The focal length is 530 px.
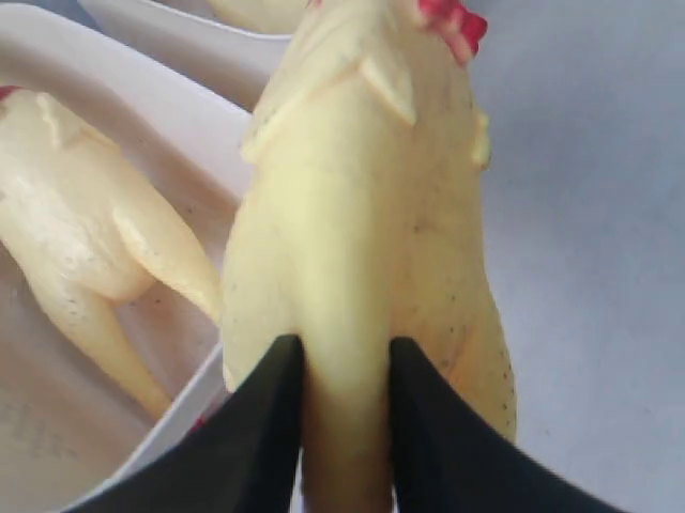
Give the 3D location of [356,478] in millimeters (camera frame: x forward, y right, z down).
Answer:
(96, 3, 44)

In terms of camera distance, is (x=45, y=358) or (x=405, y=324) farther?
(x=45, y=358)

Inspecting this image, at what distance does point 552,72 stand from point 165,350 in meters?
0.331

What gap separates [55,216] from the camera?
0.258 metres

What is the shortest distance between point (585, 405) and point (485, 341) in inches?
7.54

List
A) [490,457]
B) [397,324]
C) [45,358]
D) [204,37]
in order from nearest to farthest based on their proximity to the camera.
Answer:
[490,457], [397,324], [204,37], [45,358]

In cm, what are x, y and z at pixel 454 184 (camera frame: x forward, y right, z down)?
(13.3, 2.9, -1.2)

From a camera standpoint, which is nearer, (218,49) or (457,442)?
(457,442)

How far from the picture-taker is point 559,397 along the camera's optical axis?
293mm

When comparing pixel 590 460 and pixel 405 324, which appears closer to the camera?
pixel 405 324

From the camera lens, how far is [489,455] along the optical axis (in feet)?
0.237

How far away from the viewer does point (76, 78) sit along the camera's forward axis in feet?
1.004

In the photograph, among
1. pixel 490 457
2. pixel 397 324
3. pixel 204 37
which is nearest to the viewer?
pixel 490 457

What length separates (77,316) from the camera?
27.6 centimetres

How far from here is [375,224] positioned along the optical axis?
0.108 m

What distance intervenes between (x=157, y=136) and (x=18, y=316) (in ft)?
0.530

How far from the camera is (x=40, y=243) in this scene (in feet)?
0.851

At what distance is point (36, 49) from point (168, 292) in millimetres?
165

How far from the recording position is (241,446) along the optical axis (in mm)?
74

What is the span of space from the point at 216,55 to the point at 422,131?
0.187 m

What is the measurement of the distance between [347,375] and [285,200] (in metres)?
0.038

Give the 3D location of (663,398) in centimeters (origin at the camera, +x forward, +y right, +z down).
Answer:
(28.4, 17.2, 8.8)

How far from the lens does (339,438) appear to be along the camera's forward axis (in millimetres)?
97
